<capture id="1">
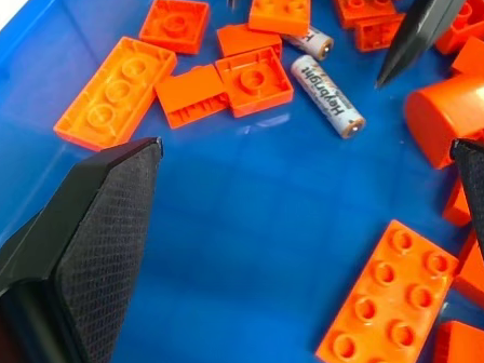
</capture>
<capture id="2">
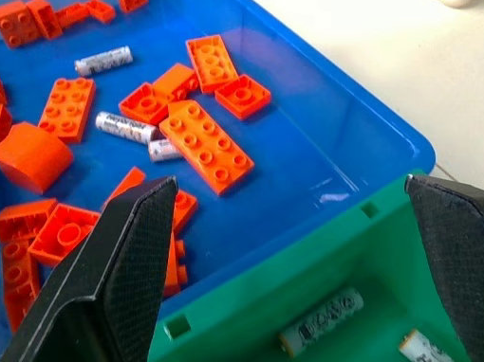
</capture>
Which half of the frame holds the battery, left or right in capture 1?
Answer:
Right.
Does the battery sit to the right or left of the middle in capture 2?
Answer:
Right.
